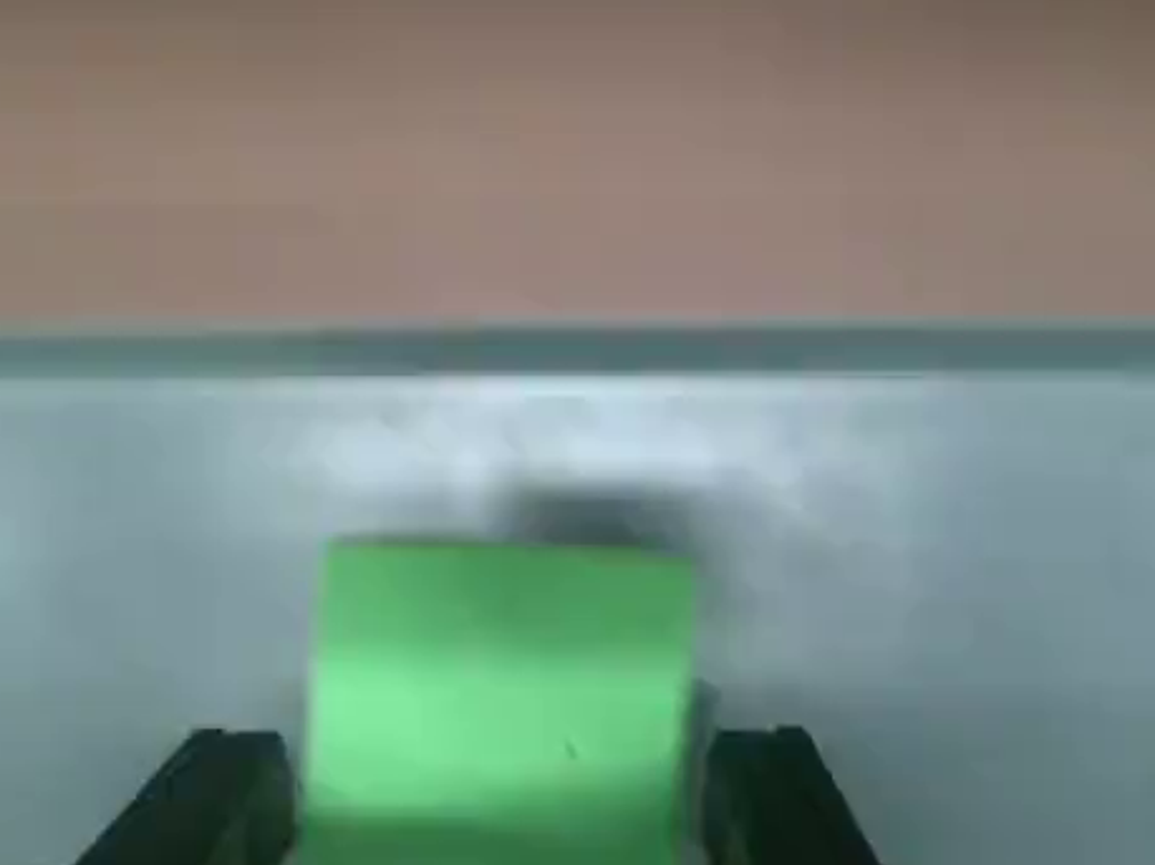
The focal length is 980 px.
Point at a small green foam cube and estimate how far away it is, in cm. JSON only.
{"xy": [500, 737], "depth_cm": 14.8}
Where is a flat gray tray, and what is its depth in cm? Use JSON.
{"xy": [1067, 588], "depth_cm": 21.0}
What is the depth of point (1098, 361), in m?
0.211
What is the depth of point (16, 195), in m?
0.226
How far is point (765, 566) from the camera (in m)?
0.213
